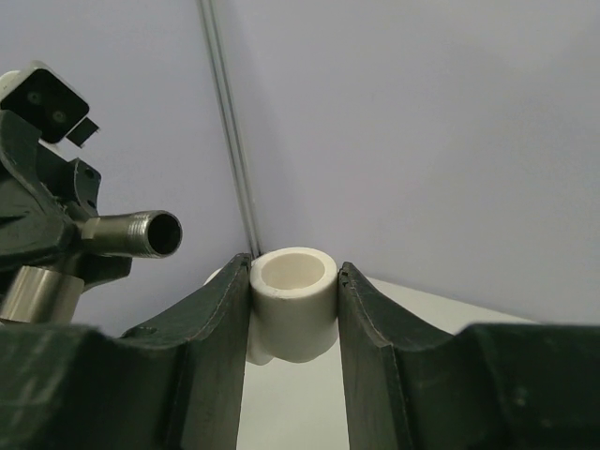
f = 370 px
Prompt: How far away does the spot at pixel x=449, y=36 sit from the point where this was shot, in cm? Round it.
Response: 53 cm.

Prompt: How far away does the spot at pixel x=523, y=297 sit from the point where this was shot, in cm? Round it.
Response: 60 cm.

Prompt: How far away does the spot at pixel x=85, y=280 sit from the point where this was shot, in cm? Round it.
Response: 18 cm.

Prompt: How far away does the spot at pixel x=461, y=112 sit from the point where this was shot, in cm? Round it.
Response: 56 cm.

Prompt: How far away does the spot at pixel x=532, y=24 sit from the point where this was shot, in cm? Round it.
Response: 47 cm.

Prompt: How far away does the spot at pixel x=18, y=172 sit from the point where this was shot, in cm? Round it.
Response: 19 cm.

